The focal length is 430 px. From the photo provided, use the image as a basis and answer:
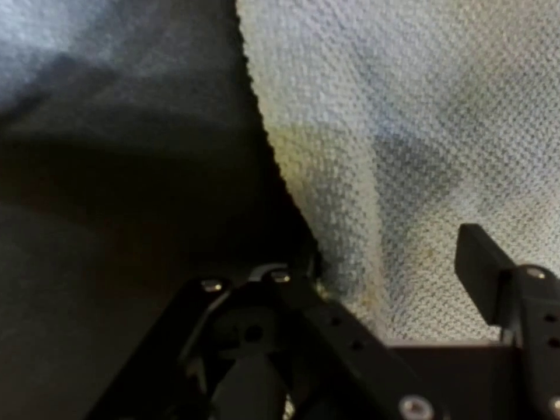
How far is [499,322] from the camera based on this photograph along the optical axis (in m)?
0.13

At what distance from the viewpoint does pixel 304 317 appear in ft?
0.33

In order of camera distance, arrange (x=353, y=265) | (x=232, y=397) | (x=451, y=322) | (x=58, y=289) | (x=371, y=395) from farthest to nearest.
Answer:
(x=451, y=322), (x=353, y=265), (x=58, y=289), (x=232, y=397), (x=371, y=395)

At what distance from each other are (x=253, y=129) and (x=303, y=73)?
25 mm

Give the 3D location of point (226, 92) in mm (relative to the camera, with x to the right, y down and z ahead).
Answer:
(-17, -38, 140)

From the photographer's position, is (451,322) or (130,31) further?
(451,322)

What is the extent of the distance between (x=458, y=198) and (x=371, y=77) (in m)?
0.07

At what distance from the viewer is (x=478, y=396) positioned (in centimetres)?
7.9

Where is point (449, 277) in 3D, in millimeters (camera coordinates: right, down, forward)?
(77, 31, 189)

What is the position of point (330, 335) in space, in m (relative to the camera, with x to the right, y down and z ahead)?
(0.011, 0.027, 0.090)

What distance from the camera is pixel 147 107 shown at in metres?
0.13

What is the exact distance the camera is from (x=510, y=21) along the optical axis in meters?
0.17

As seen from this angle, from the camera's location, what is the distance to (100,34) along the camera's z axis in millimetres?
124

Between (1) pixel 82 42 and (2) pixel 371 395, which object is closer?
(2) pixel 371 395

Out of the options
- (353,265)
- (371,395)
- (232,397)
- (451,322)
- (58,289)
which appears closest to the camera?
(371,395)

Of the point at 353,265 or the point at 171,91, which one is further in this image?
the point at 353,265

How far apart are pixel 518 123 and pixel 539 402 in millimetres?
154

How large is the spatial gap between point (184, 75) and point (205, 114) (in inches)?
0.52

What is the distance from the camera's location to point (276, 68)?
140 mm

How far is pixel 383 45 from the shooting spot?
0.15 m

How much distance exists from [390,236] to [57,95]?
0.12 metres

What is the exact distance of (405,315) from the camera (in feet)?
0.60
